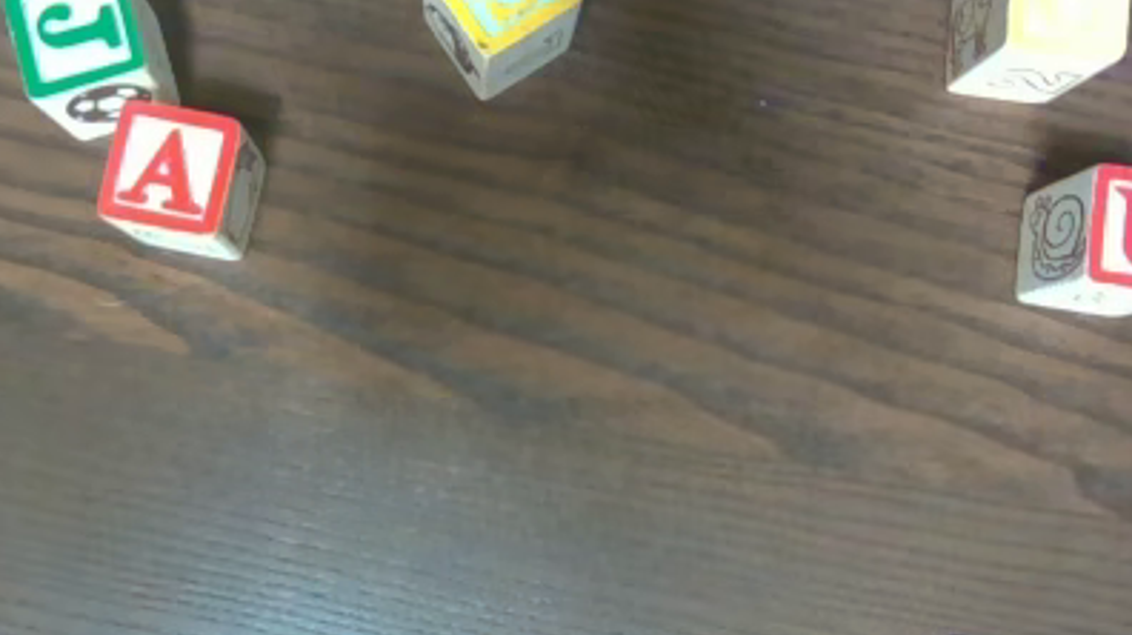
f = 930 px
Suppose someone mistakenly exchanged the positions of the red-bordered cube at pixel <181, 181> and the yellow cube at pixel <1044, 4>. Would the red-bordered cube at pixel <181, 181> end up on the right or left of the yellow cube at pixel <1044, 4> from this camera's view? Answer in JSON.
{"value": "right"}
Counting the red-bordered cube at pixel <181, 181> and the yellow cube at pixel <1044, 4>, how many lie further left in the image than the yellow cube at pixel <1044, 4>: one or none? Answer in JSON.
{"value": "one"}
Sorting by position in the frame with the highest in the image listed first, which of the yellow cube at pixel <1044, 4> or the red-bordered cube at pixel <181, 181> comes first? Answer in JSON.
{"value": "the yellow cube"}
